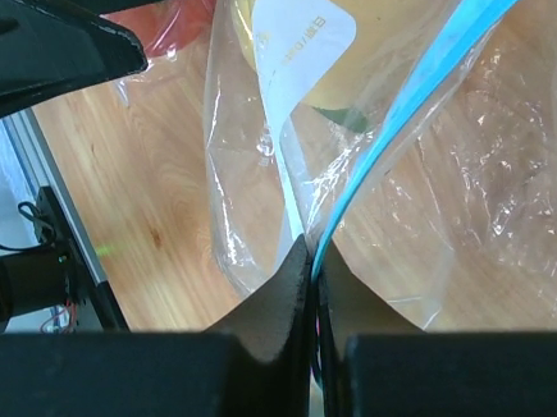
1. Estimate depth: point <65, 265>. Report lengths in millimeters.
526 mm
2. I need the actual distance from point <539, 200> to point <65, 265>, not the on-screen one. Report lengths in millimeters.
474 mm
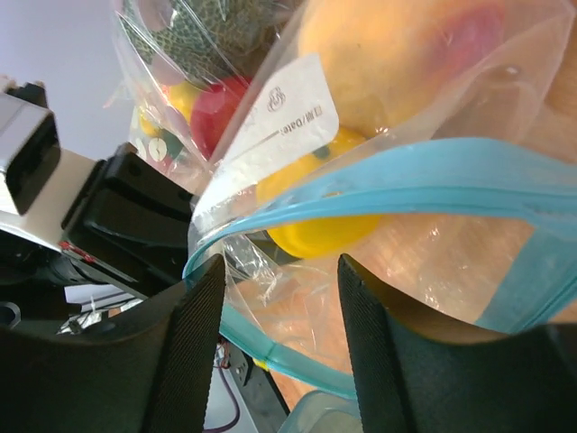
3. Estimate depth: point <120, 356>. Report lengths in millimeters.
56 mm
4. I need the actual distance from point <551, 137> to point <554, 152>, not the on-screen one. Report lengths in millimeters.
6 mm
